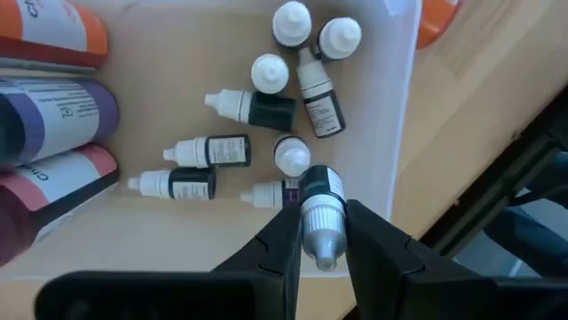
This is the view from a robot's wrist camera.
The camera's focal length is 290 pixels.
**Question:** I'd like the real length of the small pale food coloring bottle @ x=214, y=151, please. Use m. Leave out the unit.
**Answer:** 0.050

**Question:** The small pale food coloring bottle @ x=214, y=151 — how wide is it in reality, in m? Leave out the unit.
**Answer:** 0.016

